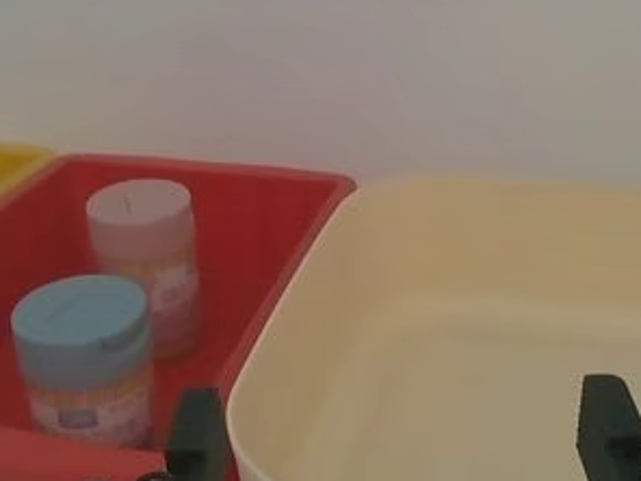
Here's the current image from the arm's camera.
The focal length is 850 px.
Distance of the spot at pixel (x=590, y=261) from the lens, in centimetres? 43.5 centimetres
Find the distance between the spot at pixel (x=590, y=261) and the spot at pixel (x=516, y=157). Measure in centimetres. 8.4 centimetres
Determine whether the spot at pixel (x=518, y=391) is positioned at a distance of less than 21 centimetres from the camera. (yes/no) no
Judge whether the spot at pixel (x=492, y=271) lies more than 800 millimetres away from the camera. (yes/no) no
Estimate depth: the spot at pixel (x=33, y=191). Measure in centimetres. 45.8 centimetres
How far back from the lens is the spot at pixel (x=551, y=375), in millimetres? 406 millimetres
